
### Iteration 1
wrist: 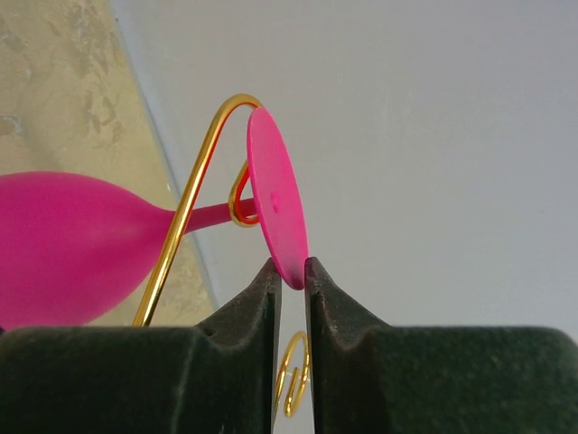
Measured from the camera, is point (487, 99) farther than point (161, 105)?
nope

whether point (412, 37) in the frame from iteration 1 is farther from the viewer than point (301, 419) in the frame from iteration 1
nope

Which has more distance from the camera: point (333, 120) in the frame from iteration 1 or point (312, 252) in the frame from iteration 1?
point (312, 252) in the frame from iteration 1


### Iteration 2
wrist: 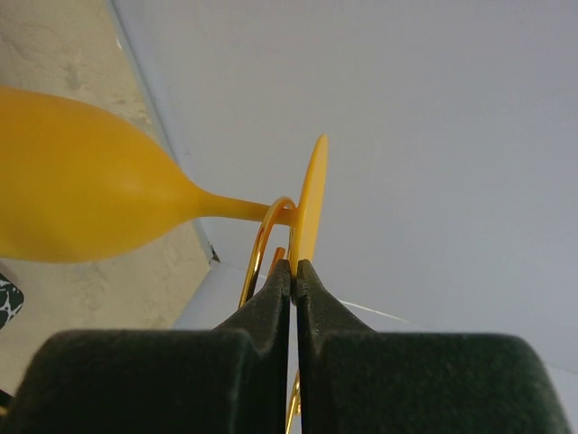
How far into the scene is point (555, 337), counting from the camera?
around 51.0cm

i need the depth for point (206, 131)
around 46.2cm

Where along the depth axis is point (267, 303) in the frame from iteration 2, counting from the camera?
around 9.2cm

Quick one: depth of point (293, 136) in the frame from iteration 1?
around 40.2cm


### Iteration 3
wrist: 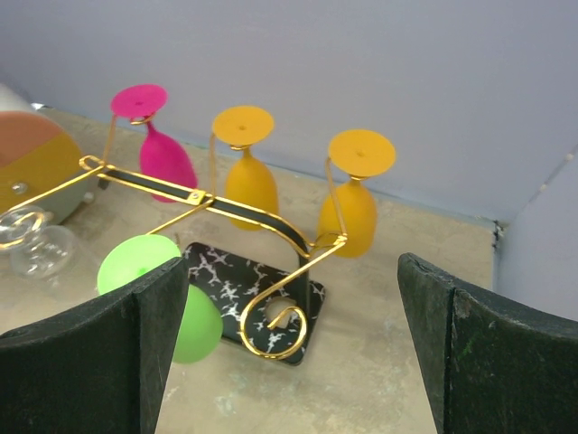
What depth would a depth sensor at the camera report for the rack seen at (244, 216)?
around 36.3cm

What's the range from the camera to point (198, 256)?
around 63.7cm


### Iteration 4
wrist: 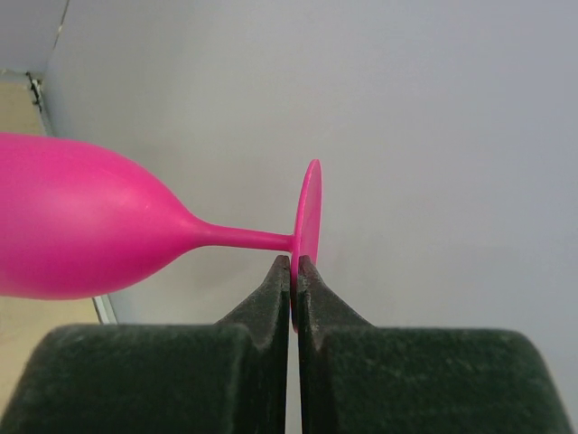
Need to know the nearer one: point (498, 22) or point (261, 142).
point (498, 22)

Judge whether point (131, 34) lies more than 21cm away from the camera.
yep

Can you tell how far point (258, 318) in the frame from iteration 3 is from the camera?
around 57.1cm

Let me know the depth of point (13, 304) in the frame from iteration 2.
around 31.1cm

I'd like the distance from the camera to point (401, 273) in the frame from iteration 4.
around 25.4cm

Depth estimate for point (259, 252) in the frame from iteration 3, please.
around 66.0cm

